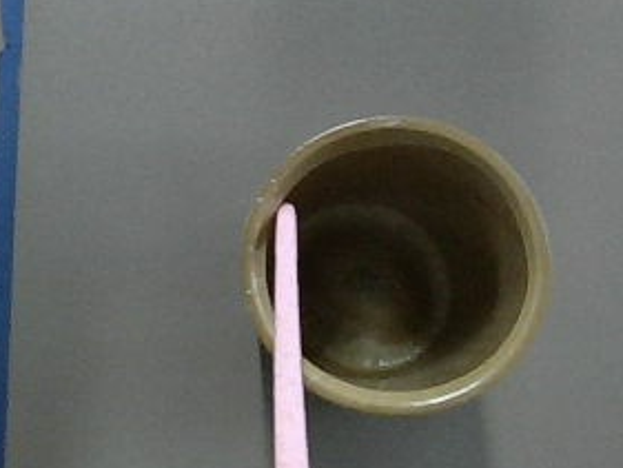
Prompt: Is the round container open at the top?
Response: Yes, its top is open and you can see down inside it.

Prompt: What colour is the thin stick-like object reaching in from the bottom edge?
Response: Light pink

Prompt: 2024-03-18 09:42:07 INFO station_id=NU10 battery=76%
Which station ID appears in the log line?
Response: NU10

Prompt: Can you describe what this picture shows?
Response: A brownish round cup seen from above sits on a grey surface, with a thin pink stick-like object extending over its left side.

Prompt: Compute the depth of point x=233, y=307 in camera coordinates.
Response: The range from the camera to point x=233, y=307 is 41 cm.

Prompt: What's the camera depth reading for point x=178, y=466?
Response: Measured from the camera, point x=178, y=466 is 40 cm away.

Prompt: Which of point x=178, y=25 and point x=466, y=382 is at the greater distance from the camera?
Response: Measured from the camera, the farther of point x=178, y=25 and point x=466, y=382 is point x=178, y=25.

Prompt: point x=309, y=378 or the brown cup at pixel x=382, y=287 nearer to camera
Response: From the camera's viewpoint, the closer of point x=309, y=378 and the brown cup at pixel x=382, y=287 is point x=309, y=378.

